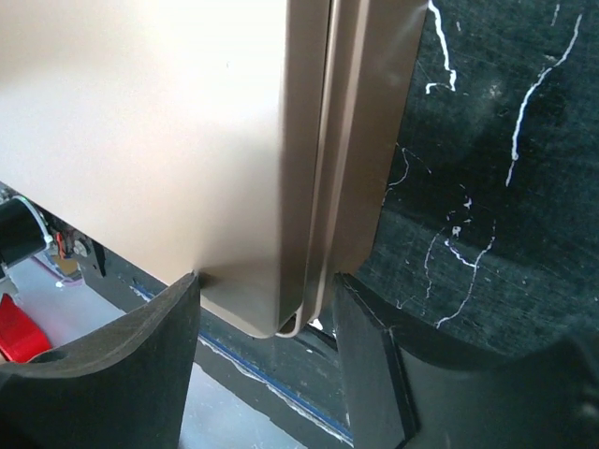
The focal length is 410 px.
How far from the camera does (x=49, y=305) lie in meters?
0.61

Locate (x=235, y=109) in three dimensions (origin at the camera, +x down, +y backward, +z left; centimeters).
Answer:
(-2.9, -10.2, 1.6)

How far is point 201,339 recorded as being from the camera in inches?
13.66

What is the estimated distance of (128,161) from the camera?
13.7 centimetres

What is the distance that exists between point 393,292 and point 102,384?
0.533 ft

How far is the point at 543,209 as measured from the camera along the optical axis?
5.80 inches

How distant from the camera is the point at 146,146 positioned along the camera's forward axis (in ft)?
0.42

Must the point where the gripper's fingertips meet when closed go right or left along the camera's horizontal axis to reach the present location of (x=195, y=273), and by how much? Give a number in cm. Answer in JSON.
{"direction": "left", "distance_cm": 2.7}

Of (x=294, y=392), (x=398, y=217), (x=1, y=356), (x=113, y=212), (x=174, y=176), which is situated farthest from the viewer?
(x=1, y=356)

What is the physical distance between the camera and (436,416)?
0.06m

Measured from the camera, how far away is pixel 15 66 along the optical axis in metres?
0.15

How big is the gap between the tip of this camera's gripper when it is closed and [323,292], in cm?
2.2

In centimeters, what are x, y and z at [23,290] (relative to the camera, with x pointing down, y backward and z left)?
(11.4, -66.1, 47.4)

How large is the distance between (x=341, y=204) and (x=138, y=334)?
75 millimetres

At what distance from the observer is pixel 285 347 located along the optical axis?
0.942 feet

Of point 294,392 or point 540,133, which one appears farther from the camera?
point 294,392

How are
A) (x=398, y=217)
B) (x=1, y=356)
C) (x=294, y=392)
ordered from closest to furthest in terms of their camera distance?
1. (x=398, y=217)
2. (x=294, y=392)
3. (x=1, y=356)

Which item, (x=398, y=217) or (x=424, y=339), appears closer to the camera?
(x=424, y=339)

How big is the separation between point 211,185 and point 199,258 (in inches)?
1.30

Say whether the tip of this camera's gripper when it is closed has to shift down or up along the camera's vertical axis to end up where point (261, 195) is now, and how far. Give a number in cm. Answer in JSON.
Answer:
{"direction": "up", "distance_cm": 2.8}

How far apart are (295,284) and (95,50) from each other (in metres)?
0.10

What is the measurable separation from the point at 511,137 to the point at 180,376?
0.13 meters

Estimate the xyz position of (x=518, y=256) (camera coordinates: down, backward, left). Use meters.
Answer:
(0.012, -0.160, -0.084)

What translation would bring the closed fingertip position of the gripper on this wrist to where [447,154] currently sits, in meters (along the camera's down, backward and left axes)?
(-0.047, -0.008, -0.068)

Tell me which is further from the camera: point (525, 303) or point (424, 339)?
point (525, 303)

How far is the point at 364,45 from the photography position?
106 millimetres

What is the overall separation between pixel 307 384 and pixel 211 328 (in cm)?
9.5
